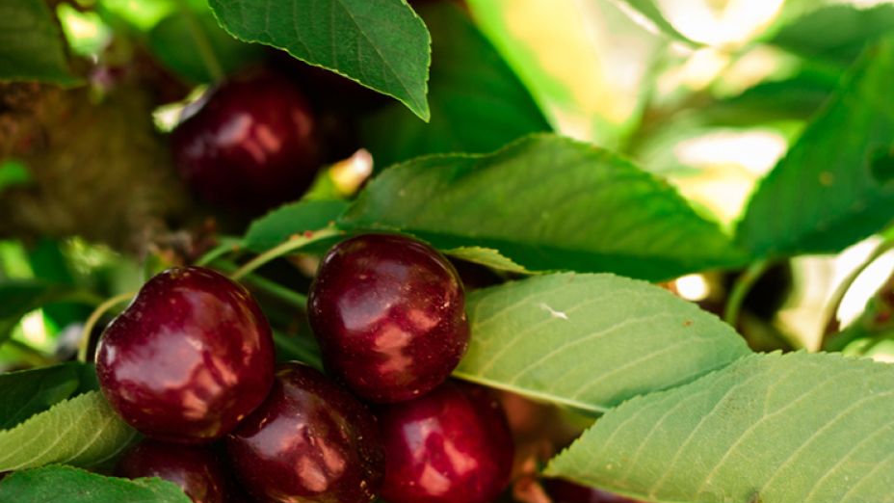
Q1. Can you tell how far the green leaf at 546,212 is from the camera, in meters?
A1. Approx. 0.271 meters.

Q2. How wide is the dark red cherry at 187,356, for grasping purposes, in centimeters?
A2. Approx. 2.4 centimeters.

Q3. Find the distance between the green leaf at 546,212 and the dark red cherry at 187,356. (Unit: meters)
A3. Approx. 0.070 meters.

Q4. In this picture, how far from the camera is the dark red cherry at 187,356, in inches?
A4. Approx. 9.1 inches.

